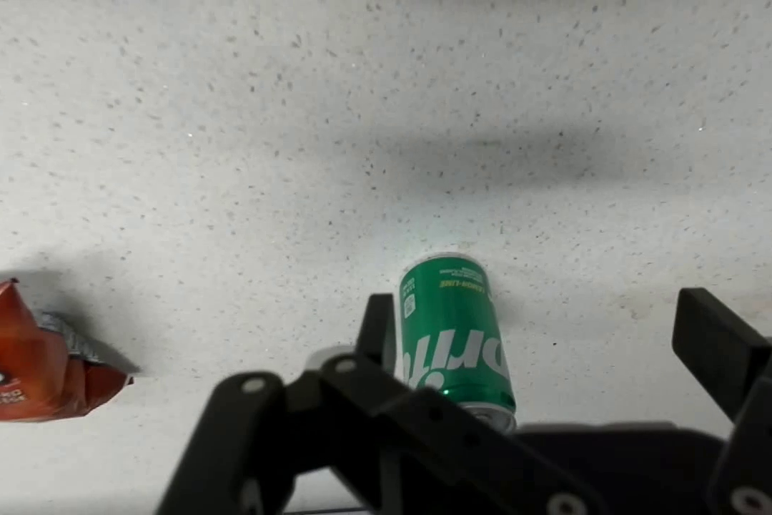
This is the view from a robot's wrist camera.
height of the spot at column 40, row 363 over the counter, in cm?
4.9 centimetres

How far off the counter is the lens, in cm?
22.5 centimetres

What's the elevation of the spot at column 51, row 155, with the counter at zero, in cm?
0.0 centimetres

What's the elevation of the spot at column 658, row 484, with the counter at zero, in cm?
19.6 centimetres

